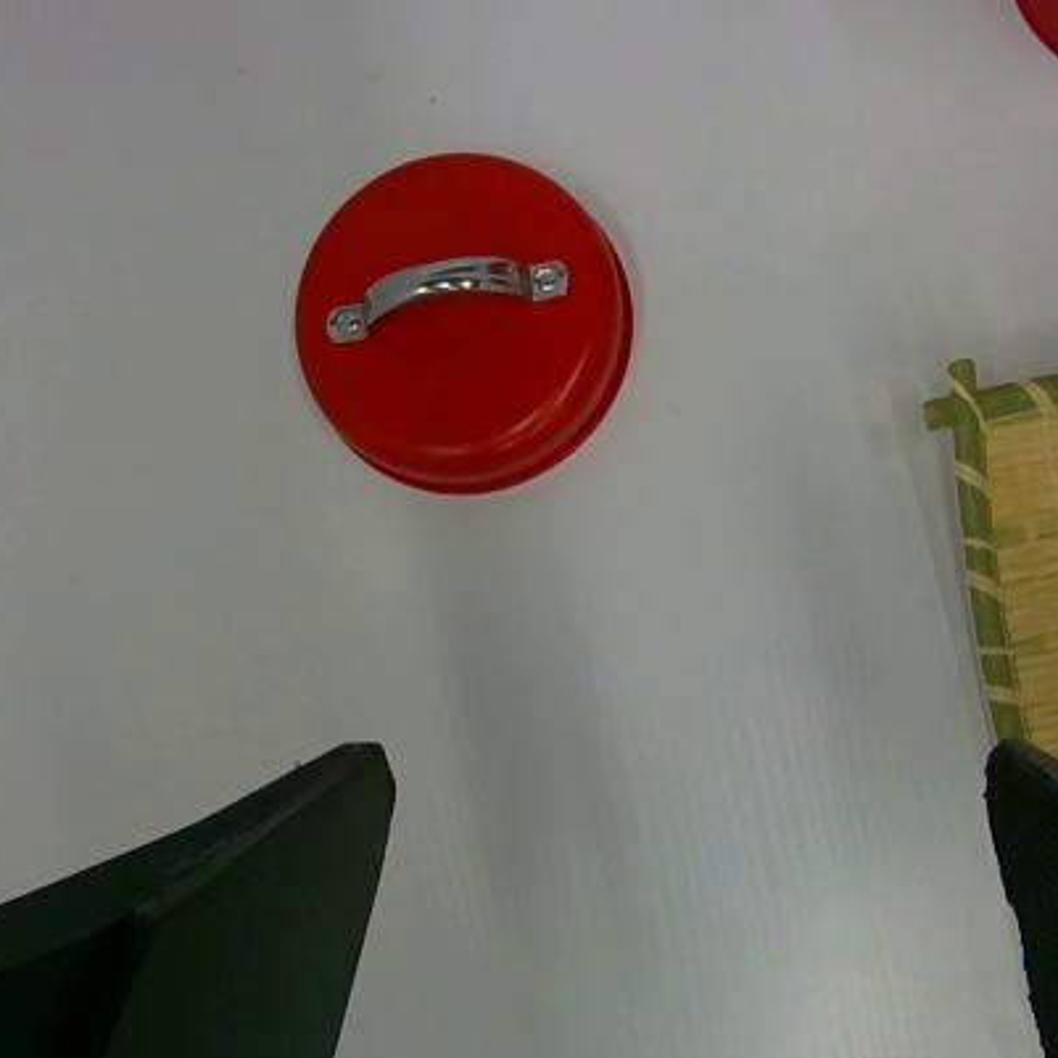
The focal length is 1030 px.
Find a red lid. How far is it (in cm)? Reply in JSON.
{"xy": [463, 323], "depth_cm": 31.8}
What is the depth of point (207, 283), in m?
0.35
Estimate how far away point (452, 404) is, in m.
0.32
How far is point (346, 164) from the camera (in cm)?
35.2
